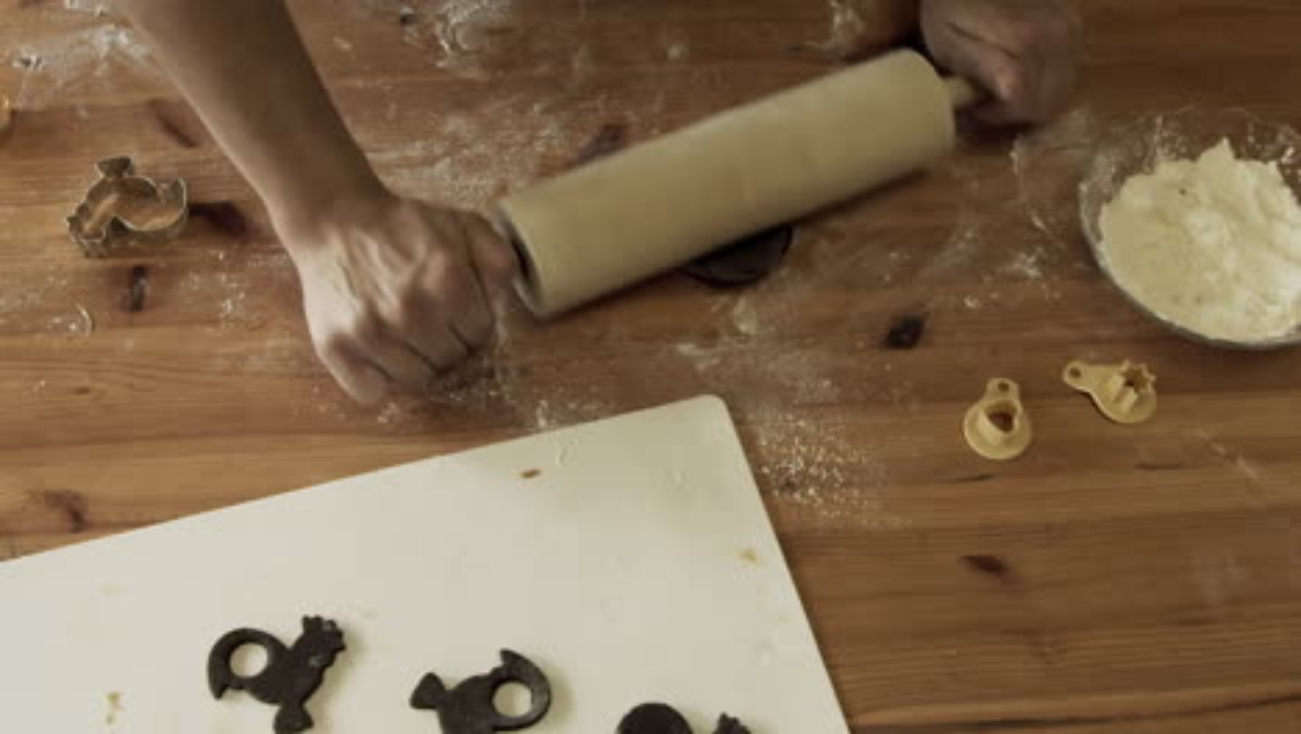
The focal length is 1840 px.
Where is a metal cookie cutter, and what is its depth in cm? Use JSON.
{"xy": [126, 209], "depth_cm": 96.3}
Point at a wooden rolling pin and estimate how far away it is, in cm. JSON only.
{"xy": [726, 179], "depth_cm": 91.8}
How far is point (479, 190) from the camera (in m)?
0.972
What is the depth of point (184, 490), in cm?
87.0
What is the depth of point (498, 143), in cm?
99.3
